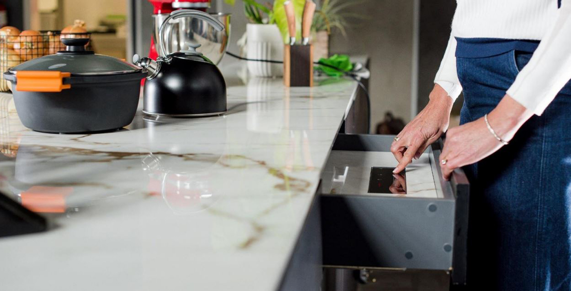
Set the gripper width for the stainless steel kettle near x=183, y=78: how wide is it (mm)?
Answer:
around 178 mm
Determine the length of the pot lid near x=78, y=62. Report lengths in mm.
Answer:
around 268 mm
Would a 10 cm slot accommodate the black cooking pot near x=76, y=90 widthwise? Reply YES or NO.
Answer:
NO
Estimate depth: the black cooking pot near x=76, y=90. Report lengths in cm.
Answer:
around 185.7 cm
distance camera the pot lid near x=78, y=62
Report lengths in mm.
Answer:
around 1866 mm
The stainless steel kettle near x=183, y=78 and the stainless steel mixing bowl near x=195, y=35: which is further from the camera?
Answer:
the stainless steel mixing bowl
